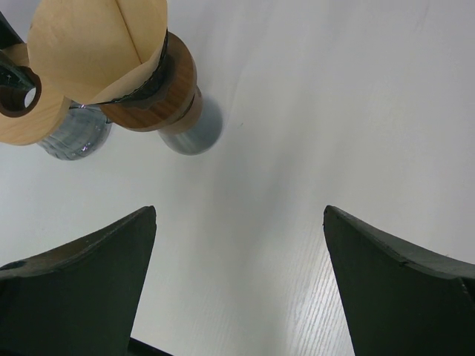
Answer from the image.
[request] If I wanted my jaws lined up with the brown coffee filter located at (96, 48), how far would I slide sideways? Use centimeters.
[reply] Left: 11.6 cm
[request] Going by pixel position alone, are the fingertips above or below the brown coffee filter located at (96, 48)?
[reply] Below
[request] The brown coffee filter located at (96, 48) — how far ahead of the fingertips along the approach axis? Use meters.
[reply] 0.150 m
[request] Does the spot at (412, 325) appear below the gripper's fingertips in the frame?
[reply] Yes
